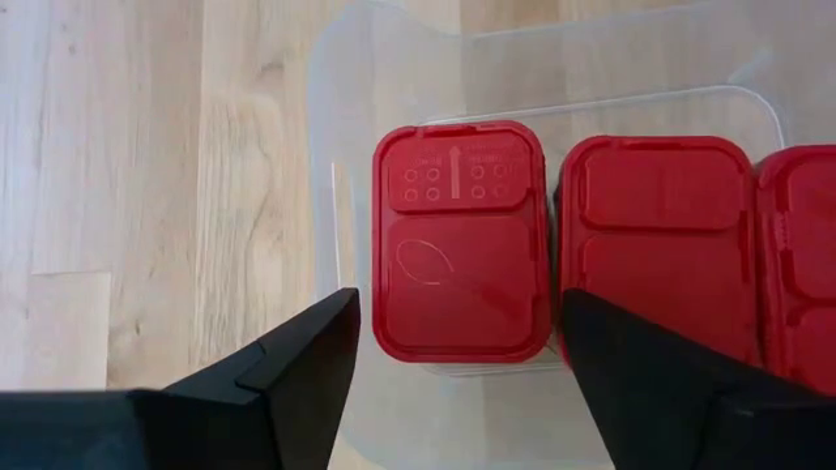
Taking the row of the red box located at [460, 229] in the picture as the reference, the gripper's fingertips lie below it.
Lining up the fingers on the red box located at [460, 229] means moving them 0.0 inches left and 0.8 inches up.
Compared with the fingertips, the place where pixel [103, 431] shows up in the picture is lower.
